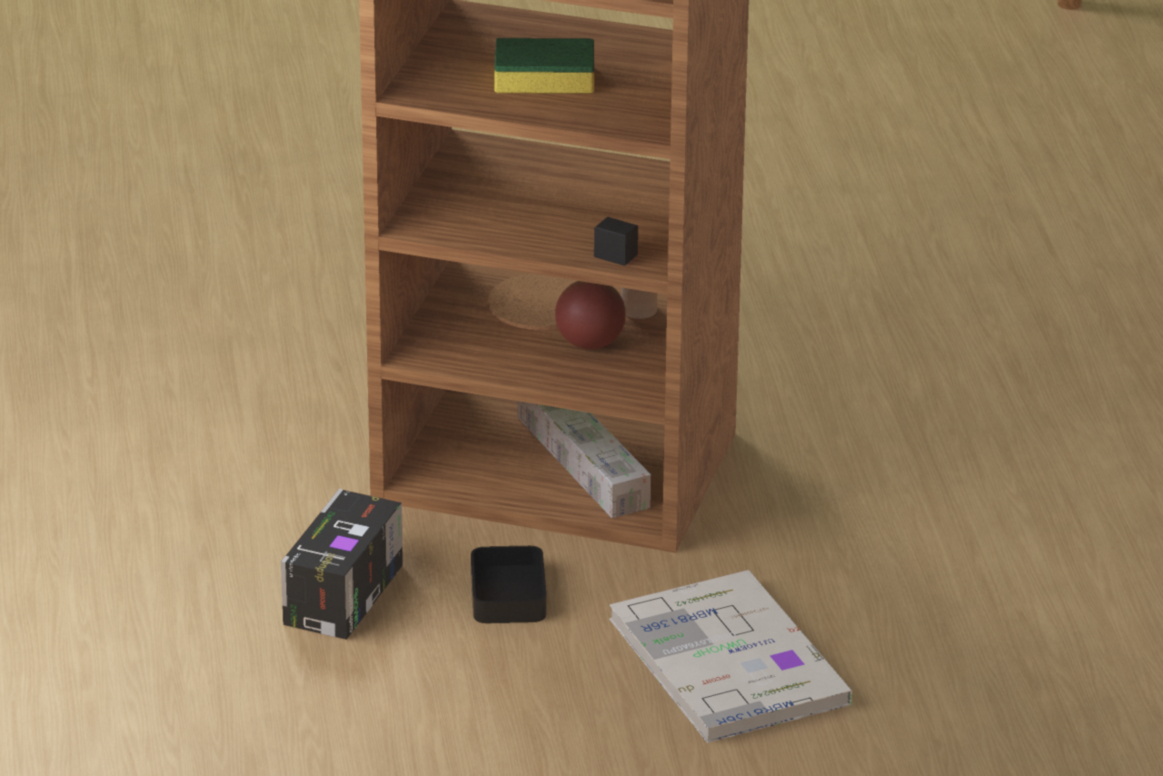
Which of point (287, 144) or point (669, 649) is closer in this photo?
point (669, 649)

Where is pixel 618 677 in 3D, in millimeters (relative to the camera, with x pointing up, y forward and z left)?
(-260, 3832, -33)

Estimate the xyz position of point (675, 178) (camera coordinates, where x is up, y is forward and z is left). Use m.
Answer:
(0.186, 3.796, -0.084)

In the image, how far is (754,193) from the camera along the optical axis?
15.080 ft

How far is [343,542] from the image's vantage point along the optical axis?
3.887m

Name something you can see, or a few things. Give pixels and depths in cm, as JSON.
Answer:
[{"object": "book", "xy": [730, 656], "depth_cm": 383.3}, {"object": "ball", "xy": [590, 314], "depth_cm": 397.8}]

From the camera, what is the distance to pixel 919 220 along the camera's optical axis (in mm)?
4548

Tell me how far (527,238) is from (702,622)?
1.271 ft

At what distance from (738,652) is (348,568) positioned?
359mm

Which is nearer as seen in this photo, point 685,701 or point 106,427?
point 685,701

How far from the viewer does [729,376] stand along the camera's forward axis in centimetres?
411.1

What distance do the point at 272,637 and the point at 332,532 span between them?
11.1 cm

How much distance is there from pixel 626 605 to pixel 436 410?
0.386 m

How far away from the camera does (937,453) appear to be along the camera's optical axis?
13.629 ft

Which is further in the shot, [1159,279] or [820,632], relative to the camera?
[1159,279]

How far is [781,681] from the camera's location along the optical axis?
3801mm

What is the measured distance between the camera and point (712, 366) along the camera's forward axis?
158.75 inches

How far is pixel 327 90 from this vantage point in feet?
15.720
